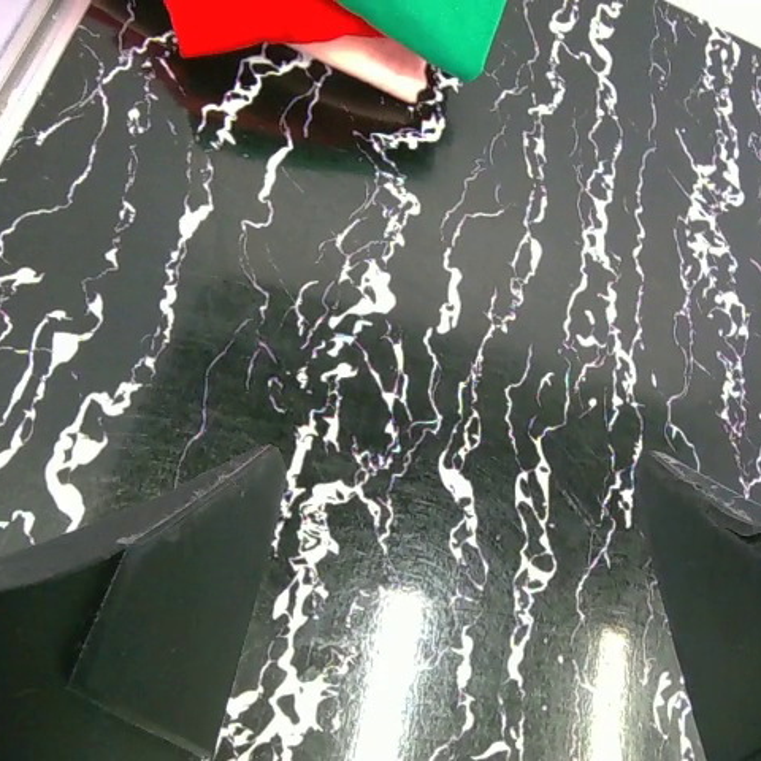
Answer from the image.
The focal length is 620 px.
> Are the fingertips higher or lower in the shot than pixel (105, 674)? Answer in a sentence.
The fingertips are higher in the shot.
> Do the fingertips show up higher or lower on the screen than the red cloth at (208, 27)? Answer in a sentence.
The fingertips are lower in the shot.
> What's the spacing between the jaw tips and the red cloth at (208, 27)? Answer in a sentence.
The red cloth at (208, 27) lies roughly 391 mm from the fingertips.
